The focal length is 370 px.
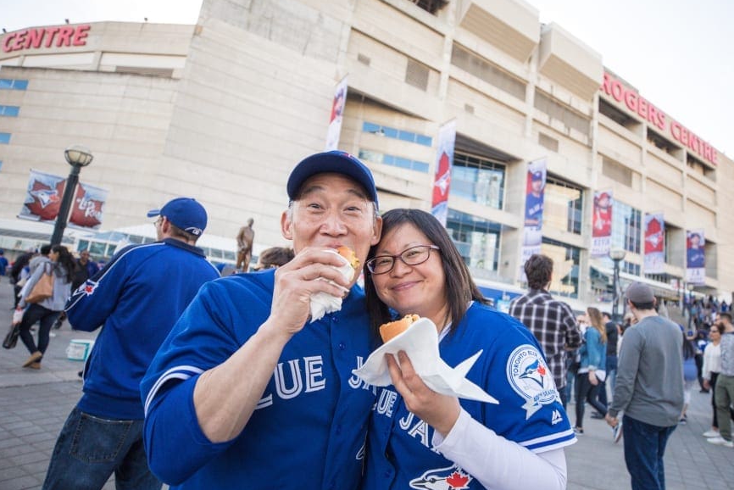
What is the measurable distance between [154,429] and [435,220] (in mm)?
1401

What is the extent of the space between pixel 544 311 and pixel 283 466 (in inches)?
161

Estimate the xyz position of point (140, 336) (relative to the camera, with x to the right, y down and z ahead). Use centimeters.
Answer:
(-144, 59, 243)

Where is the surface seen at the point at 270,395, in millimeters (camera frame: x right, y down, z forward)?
(-321, 512, 1252)

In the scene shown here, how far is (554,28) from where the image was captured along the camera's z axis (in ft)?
112

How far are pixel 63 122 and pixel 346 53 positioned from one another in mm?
25065

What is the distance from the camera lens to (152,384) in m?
1.17

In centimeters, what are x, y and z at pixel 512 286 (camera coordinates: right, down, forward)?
(1105, 319, 2693)

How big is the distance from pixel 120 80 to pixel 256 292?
39777 millimetres

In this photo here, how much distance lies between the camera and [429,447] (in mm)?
1301

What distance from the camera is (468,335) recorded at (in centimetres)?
147

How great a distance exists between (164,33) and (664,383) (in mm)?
44247

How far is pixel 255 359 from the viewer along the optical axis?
103 cm

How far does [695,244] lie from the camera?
108ft

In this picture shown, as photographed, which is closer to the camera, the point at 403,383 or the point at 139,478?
the point at 403,383

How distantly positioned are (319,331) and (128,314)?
66.8 inches

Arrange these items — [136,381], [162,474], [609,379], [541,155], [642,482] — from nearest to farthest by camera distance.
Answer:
[162,474] → [136,381] → [642,482] → [609,379] → [541,155]

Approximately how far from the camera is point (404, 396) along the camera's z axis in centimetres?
112

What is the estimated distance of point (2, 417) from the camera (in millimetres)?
4583

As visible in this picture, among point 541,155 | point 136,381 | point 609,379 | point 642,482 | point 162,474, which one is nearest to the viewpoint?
point 162,474

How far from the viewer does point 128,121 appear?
1247 inches

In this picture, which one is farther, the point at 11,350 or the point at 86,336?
the point at 86,336

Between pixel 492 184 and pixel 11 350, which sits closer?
pixel 11 350
